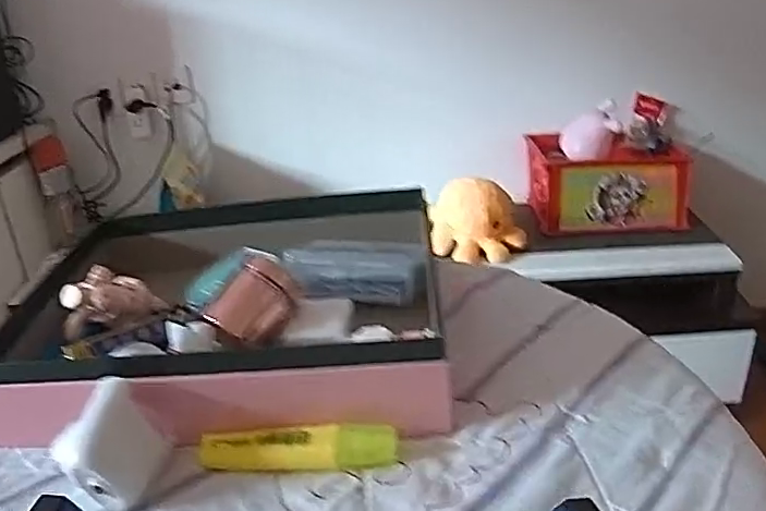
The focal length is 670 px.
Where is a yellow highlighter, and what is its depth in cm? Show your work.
Location: (298, 449)
Opposite edges: (197, 448), (400, 448)
Span in pixels = 400 - 197 = 203 px
Real span ≈ 10.7 cm
Depth = focal length * real span / span in pixels = 670 * 10.7 / 203 = 35.3 cm
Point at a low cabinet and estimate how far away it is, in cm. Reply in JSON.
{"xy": [641, 283], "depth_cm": 123.1}
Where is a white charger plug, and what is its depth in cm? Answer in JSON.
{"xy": [118, 447], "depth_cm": 32.3}
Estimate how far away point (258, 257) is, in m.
0.415
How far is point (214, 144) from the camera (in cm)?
148.9
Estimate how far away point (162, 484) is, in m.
0.342
